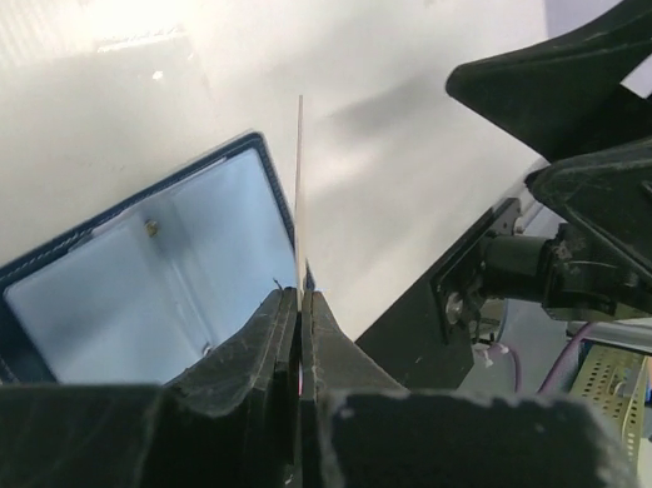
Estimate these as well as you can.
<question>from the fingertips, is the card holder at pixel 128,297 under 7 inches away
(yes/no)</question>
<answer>yes</answer>
